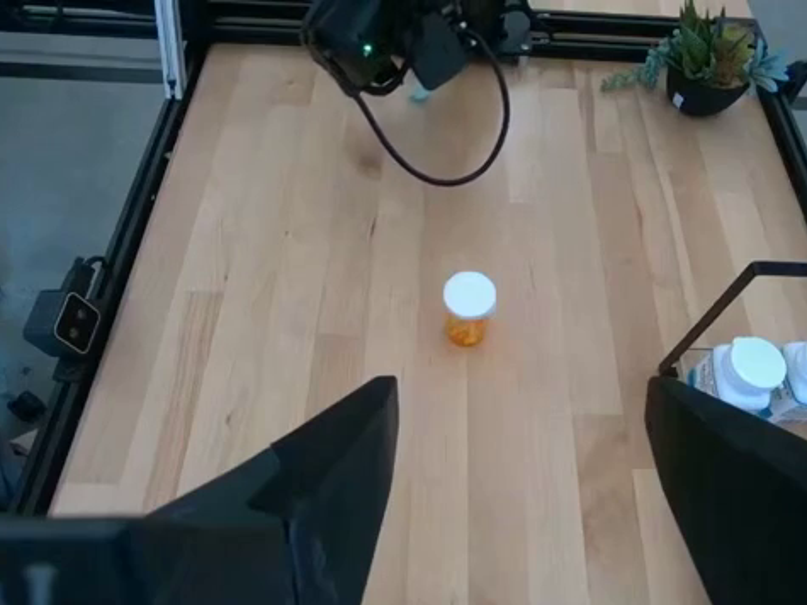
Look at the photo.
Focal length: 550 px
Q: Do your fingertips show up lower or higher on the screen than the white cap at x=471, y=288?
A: lower
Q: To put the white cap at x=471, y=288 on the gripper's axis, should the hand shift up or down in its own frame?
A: down
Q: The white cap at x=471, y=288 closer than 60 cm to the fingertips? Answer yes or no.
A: yes
